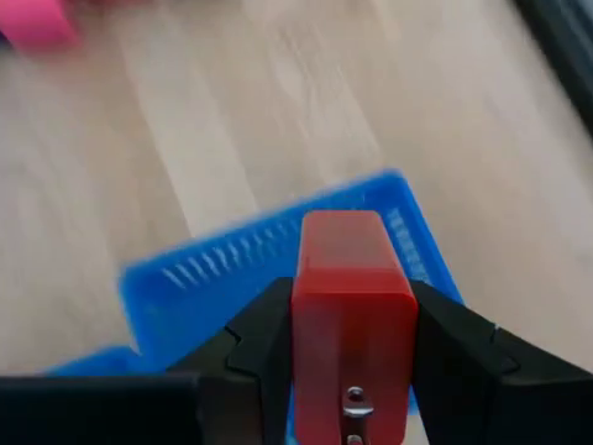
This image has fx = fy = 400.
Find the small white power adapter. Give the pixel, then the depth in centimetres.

Small white power adapter not found.

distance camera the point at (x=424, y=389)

8.4 cm.

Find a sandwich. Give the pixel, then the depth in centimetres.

Sandwich not found.

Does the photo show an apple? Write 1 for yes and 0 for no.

0

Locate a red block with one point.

(x=350, y=287)

